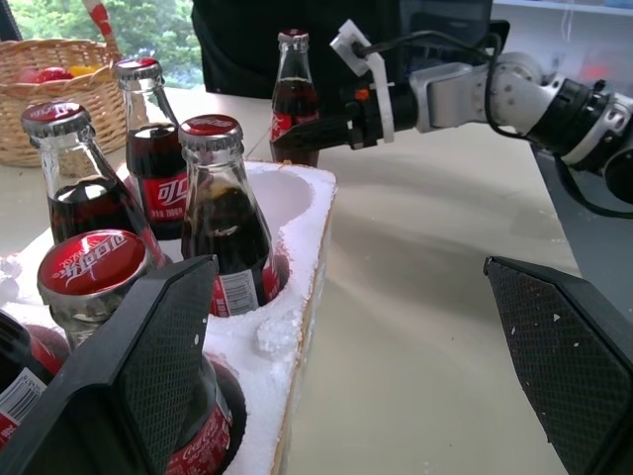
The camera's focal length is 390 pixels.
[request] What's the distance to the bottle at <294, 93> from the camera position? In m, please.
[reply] Looks like 0.375m.
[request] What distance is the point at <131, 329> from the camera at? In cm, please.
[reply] Maybe 6.5cm.
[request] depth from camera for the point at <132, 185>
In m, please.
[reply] Close to 0.269m.
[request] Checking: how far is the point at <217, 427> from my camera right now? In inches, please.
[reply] Somewhere near 5.3in.
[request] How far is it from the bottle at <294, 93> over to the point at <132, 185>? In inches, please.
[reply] About 7.2in, straight-line.
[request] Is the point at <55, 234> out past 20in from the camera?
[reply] No
